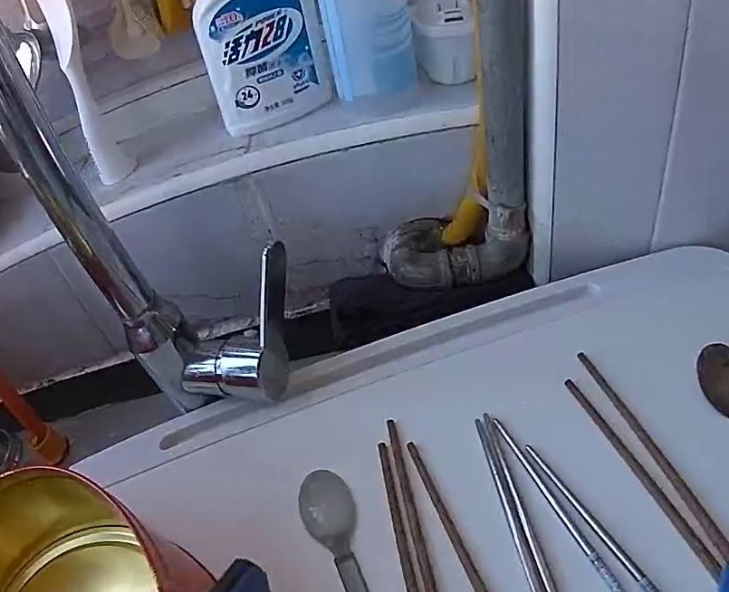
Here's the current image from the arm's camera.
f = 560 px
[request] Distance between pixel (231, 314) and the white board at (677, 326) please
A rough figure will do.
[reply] 38 centimeters
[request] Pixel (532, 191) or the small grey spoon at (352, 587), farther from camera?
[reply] pixel (532, 191)
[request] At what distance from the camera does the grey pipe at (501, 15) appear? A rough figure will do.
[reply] 30 centimeters
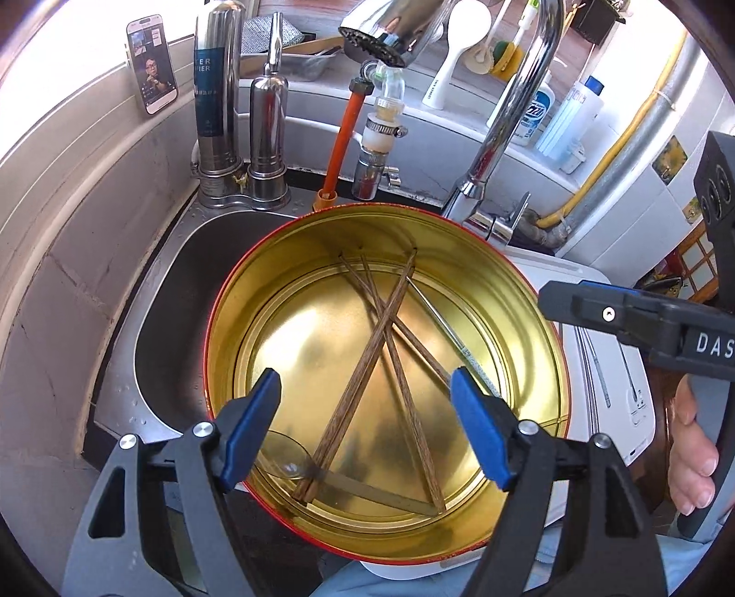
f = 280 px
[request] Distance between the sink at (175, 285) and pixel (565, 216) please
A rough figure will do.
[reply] 64 centimeters
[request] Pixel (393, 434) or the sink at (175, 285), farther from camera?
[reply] the sink at (175, 285)
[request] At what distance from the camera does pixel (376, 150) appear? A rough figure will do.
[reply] 21 centimeters
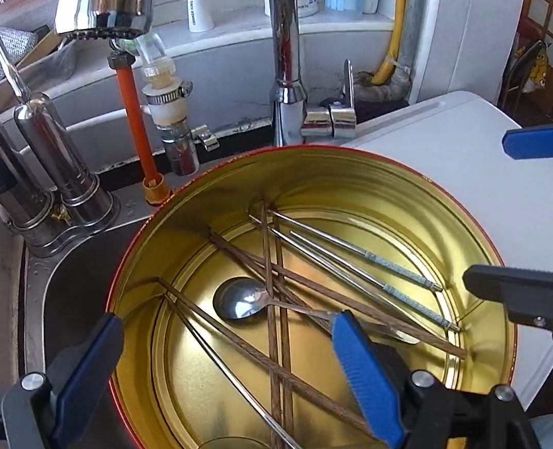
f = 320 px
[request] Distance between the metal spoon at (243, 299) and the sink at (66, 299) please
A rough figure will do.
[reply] 22 centimeters
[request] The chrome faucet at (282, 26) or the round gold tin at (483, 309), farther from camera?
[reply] the chrome faucet
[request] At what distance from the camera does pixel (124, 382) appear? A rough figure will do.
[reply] 16 centimeters
